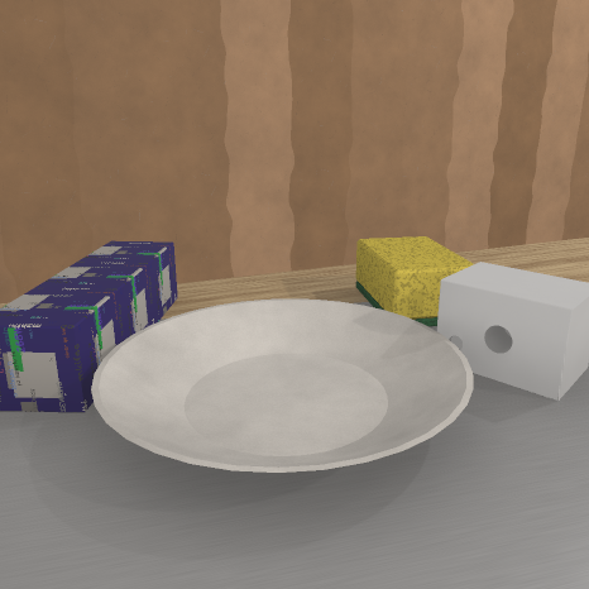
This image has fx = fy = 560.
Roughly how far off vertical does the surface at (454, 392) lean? 57 deg
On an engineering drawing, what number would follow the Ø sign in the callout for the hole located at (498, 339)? 16 millimeters
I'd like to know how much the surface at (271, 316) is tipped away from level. 33 deg
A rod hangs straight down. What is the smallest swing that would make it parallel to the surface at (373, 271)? 0 deg
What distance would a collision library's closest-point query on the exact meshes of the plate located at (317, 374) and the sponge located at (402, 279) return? 29 millimeters
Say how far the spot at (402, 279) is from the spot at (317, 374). 97 millimeters
